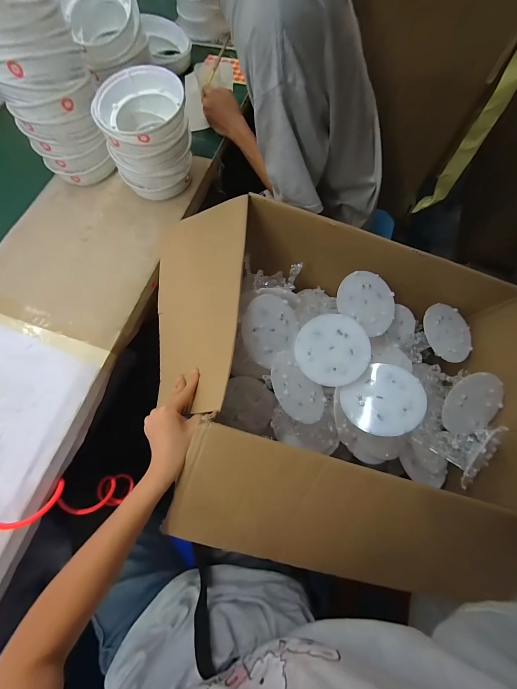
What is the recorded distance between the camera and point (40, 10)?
40.9 cm

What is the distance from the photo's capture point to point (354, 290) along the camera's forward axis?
52.7 centimetres

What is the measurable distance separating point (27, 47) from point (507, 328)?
0.975m

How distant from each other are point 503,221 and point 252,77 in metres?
1.306

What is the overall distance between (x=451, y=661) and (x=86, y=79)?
0.951 meters

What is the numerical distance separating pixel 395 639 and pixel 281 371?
13.34 inches

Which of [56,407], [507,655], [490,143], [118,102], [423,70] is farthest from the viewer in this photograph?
[490,143]

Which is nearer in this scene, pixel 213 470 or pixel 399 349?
pixel 213 470

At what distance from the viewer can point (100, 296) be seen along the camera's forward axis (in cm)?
52.3

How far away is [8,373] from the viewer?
0.477 m

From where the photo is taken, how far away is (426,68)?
74.5 cm

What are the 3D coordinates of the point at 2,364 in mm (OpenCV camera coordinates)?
(-465, 36, 484)

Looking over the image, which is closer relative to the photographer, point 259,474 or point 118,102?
point 259,474

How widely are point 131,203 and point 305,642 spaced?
30.45 inches

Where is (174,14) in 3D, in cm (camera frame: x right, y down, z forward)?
(-24.7, -97.5, 78.7)

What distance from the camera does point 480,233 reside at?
1.227m

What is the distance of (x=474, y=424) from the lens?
51.9 cm

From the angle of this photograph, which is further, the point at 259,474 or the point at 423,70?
the point at 423,70

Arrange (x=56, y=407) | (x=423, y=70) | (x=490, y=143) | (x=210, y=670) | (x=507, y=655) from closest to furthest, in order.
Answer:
(x=507, y=655) → (x=210, y=670) → (x=56, y=407) → (x=423, y=70) → (x=490, y=143)

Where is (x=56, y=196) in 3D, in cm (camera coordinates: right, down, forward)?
(-44.9, -32.9, 59.1)

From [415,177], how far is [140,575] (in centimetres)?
135.5

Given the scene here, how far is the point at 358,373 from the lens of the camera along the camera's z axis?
473mm

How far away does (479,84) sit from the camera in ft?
2.244
